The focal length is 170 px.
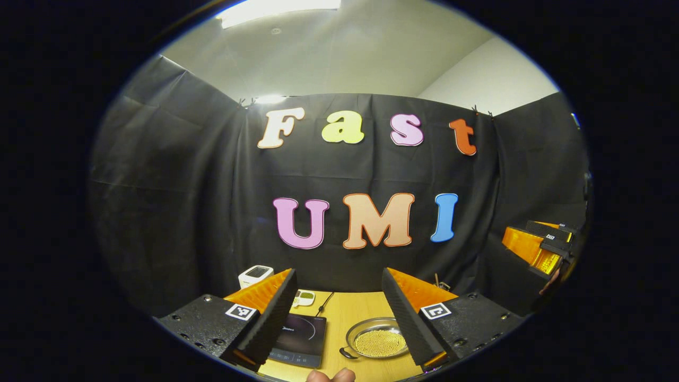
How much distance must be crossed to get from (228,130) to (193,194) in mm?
513

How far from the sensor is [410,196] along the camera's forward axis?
30.06 inches

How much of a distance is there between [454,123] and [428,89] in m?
1.078

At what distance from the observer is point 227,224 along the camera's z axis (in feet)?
2.674

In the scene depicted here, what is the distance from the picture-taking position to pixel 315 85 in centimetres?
167.6

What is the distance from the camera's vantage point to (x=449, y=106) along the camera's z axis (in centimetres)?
75.4

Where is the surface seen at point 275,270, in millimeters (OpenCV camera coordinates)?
(-362, 498, 824)

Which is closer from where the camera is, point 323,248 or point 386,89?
point 323,248

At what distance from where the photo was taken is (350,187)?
31.30 inches

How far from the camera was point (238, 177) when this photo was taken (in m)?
0.853

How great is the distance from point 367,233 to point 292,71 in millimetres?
2048

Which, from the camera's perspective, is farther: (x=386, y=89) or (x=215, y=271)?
(x=386, y=89)

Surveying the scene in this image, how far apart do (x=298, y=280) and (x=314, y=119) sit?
3.335 feet

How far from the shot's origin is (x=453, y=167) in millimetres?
752

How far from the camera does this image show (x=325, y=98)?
2.793ft

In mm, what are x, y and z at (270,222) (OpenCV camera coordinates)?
(-364, 175, 839)

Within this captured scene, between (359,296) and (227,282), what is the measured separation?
0.781m

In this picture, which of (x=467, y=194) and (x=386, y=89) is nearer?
(x=467, y=194)

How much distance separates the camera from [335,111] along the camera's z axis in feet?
2.735

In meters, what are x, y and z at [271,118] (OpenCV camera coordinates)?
(-0.416, -0.525, 0.884)

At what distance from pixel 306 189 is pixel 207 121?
766 millimetres
